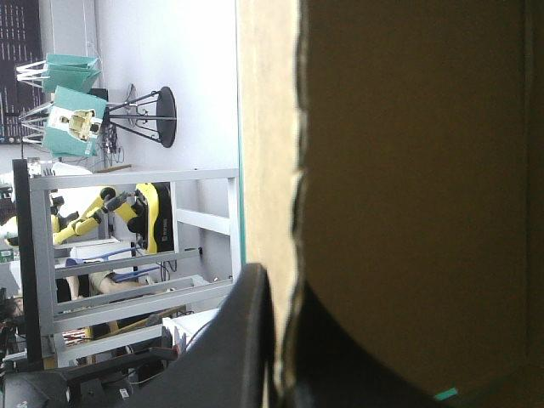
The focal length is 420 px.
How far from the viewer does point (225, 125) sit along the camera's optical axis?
2688 millimetres

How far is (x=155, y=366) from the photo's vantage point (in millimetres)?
1577

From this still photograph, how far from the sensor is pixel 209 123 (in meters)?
2.855

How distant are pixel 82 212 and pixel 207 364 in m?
3.617

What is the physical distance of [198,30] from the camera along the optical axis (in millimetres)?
2938

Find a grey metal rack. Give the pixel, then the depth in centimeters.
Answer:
(128, 178), 198.1 centimeters

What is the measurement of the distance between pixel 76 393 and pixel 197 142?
6.232 ft

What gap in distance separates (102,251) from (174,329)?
2.272 metres

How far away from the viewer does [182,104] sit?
3.191 meters

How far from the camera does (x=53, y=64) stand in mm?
3248

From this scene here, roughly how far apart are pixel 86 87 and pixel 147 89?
510mm

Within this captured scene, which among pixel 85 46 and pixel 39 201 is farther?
pixel 85 46

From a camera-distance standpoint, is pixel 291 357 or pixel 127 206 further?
pixel 127 206

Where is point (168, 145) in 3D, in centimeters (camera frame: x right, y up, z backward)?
(-80.7, 30.2, -339.8)

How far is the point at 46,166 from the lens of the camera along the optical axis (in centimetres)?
345.2

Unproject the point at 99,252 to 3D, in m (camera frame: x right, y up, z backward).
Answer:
(-1.449, -0.597, -3.616)

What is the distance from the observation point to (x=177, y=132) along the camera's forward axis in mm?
3295
